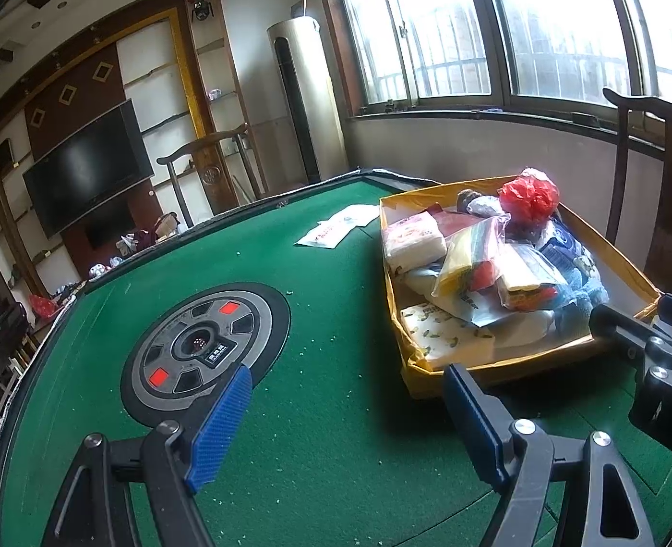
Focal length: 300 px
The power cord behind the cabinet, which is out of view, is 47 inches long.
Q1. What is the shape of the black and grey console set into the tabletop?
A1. Round

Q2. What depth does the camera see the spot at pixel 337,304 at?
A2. The spot at pixel 337,304 sits about 315 mm away.

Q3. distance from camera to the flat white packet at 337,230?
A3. The camera is 473 mm from the flat white packet at 337,230.

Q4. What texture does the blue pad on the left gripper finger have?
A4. Fine parallel ridges

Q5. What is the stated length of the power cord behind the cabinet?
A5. 47 inches

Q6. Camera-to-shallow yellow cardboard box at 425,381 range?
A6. Estimated at 167 mm.

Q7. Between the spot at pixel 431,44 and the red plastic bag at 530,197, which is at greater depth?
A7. The spot at pixel 431,44, I'd say.

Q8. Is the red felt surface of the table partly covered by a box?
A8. Yes, but the felt is green.

